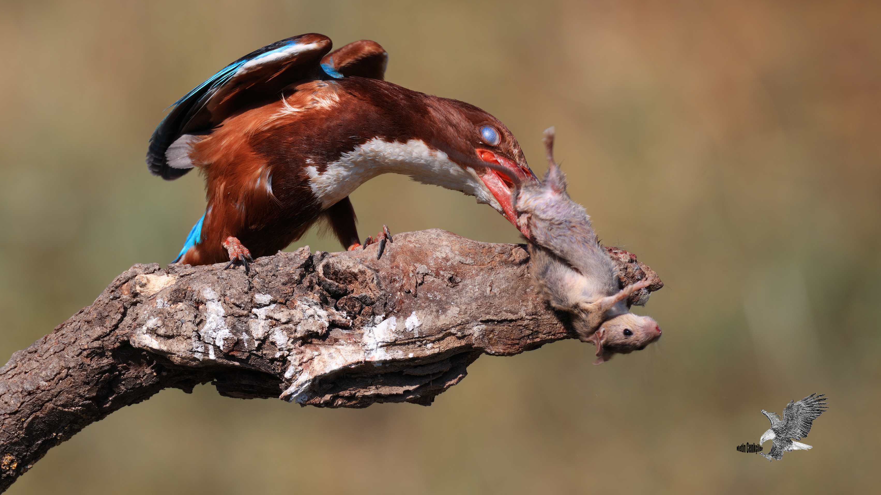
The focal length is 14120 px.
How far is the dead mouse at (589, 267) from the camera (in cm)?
603.7
